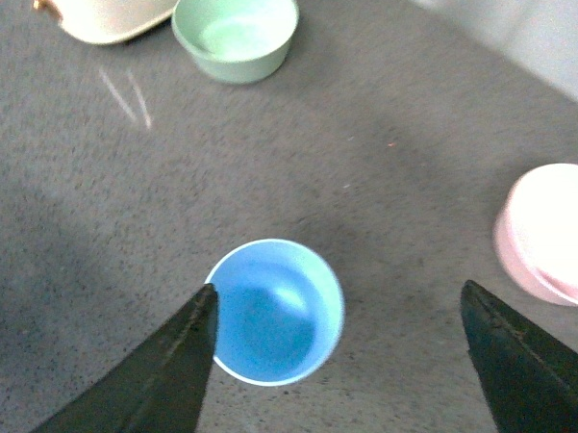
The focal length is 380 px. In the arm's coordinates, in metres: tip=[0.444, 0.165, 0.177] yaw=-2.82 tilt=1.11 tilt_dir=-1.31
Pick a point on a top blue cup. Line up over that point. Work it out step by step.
Top blue cup: at (276, 312)
Going straight down, the gripper lands at: (293, 376)
Gap right in the image ≈ -0.009 m
Gap up in the image ≈ 0.056 m
Image right, in the arm's axes = (cos(yaw), sin(yaw)) = (cos(-2.82), sin(-2.82)) = (-0.949, -0.316)
Image up, in the arm's axes = (-sin(yaw), cos(yaw)) = (0.316, -0.949)
Move = gap right × image right + gap up × image up = -0.009 × (-0.949, -0.316) + 0.056 × (0.316, -0.949) = (0.026, -0.050) m
Target = tip + move = (0.444, 0.165) + (0.026, -0.050) = (0.470, 0.115) m
Distance to move = √(0.026² + (-0.050)²) = 0.056 m
Lined up before moving (within 0.02 m)? 0.056 ≥ 0.02, so no
